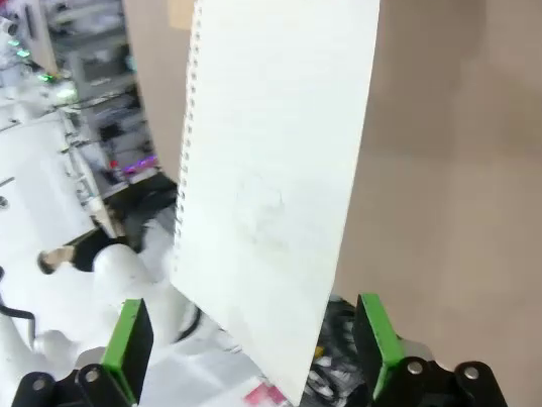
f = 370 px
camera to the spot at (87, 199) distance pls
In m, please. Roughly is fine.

About 2.21 m

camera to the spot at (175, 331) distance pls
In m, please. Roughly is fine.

About 0.71 m

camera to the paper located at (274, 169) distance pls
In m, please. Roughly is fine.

About 0.16 m

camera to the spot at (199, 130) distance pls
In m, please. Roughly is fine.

About 0.21 m

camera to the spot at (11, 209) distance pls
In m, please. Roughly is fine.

About 2.01 m

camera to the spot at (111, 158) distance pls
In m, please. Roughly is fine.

About 2.82 m

